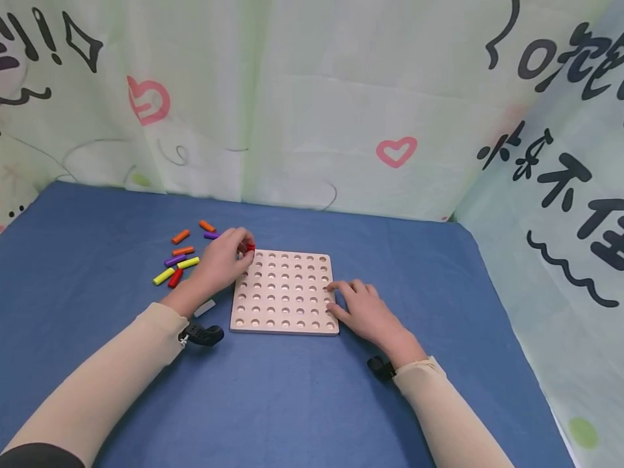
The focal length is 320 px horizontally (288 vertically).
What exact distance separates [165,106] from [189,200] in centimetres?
23.2

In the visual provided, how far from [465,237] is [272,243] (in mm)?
482

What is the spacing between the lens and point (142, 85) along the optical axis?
0.561 metres

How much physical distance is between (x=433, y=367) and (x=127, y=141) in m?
0.674

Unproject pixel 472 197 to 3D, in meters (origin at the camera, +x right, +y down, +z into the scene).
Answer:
(0.404, -0.103, 0.831)

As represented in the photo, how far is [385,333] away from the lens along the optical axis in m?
0.488

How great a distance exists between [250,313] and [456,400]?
13.03 inches

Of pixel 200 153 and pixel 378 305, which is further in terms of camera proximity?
pixel 200 153

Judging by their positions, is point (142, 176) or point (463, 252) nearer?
point (142, 176)

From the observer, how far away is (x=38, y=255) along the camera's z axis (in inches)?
21.77

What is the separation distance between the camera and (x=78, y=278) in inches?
21.13

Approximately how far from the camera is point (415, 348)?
0.473 metres

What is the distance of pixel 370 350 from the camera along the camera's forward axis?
0.554 meters

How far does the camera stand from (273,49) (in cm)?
49.7

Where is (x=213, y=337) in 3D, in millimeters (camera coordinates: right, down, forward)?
(-146, 168, 456)

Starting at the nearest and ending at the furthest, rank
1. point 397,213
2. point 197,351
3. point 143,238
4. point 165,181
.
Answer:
point 197,351, point 143,238, point 165,181, point 397,213

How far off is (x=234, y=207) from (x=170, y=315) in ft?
1.231

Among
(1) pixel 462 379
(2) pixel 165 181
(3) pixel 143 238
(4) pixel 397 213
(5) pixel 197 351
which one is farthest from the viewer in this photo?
(4) pixel 397 213

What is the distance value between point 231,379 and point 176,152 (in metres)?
0.503

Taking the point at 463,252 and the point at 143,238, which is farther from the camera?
the point at 463,252

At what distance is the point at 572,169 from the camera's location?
1.837 ft

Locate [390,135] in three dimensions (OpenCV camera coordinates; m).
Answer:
(0.155, -0.219, 0.643)

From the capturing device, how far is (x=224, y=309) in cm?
54.8
